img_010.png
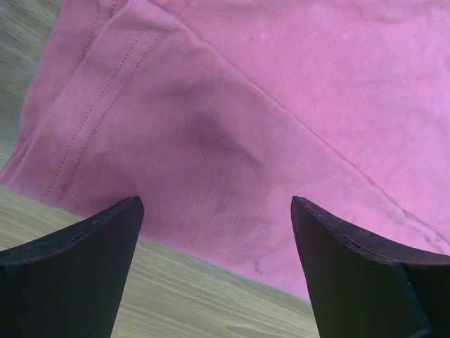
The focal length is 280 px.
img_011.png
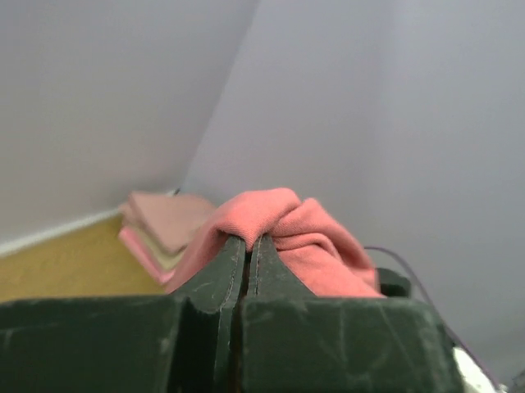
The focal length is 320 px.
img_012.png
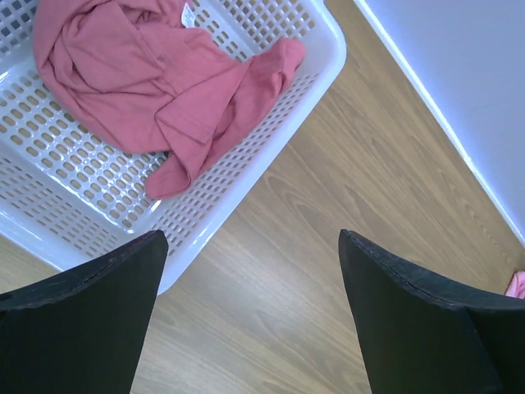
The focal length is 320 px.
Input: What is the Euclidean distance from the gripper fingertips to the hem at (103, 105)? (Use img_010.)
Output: About 77mm.
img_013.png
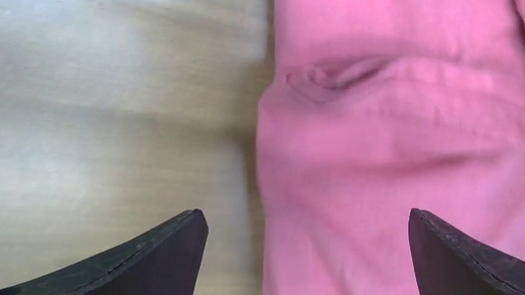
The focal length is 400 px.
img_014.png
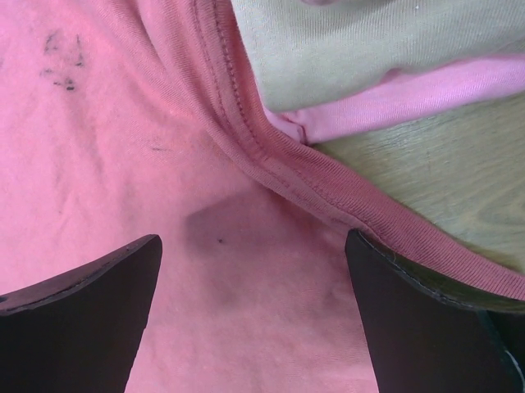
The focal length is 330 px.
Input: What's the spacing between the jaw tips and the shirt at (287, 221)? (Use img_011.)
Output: roughly 21mm
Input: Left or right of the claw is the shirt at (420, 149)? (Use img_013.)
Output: Hmm, right.
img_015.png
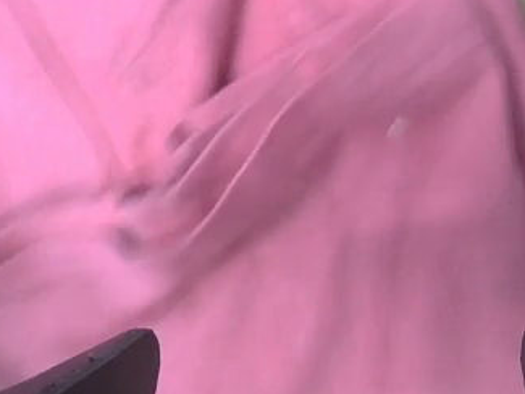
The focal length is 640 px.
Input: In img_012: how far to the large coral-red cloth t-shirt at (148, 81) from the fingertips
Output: Around 241mm to the large coral-red cloth t-shirt at (148, 81).
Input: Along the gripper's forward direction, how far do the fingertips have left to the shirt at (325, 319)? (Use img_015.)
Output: Estimated 53mm.
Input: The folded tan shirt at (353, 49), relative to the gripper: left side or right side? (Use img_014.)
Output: Right, that's it.
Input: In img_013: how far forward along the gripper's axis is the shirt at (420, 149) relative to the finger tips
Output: Approx. 73mm.
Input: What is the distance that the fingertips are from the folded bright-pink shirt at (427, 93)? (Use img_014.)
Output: 91mm, roughly.
